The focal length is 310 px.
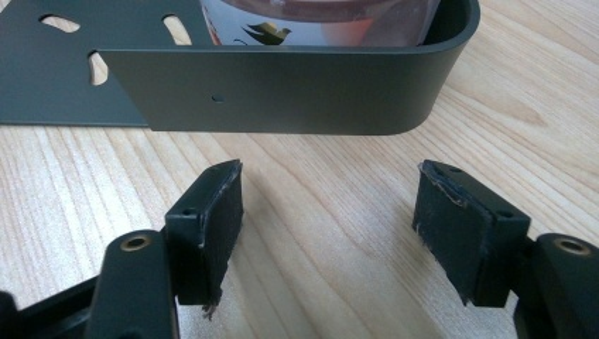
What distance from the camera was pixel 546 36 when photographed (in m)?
0.154

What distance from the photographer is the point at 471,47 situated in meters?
0.151

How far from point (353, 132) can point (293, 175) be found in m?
0.031

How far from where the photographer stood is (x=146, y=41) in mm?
154

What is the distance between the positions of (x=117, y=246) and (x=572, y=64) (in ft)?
0.646

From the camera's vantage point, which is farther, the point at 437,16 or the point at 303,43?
the point at 437,16

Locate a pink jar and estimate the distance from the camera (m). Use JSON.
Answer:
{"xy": [318, 17], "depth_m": 0.085}

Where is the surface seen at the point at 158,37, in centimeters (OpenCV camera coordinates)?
(-7.1, -6.7, 15.5)

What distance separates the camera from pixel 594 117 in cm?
12.9

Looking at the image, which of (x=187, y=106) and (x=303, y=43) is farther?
(x=187, y=106)

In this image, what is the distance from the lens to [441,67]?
0.100 m

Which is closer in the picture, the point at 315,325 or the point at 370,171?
the point at 315,325

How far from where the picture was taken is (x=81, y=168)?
0.118m

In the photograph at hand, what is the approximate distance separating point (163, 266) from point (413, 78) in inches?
3.54

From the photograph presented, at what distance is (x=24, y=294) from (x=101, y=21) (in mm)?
137

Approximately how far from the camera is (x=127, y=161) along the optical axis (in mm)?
120

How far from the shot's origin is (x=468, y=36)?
0.095 metres

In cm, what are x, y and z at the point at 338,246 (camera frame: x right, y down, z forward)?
(1.3, 2.6, 10.3)
